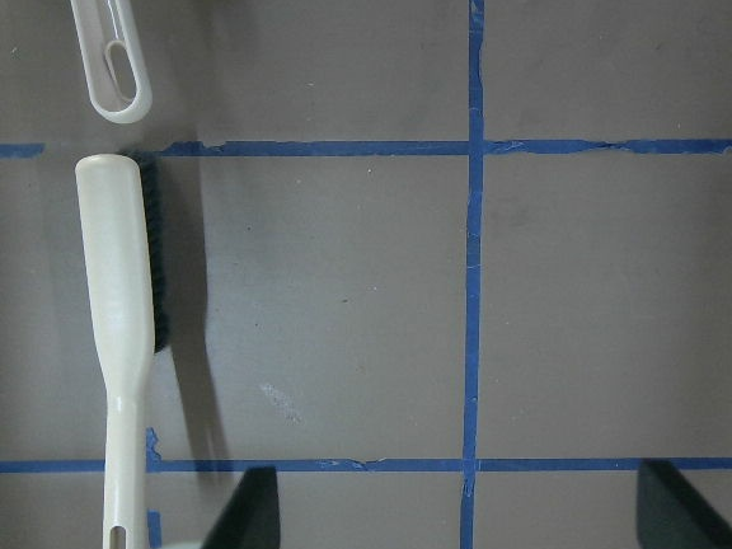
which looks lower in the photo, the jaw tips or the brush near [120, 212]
The jaw tips are lower in the photo.
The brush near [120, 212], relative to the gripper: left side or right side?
Left, judging by the image.
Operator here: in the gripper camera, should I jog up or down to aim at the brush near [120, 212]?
It's up.
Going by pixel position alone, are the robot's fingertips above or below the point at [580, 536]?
In the picture, the robot's fingertips are above the point at [580, 536].
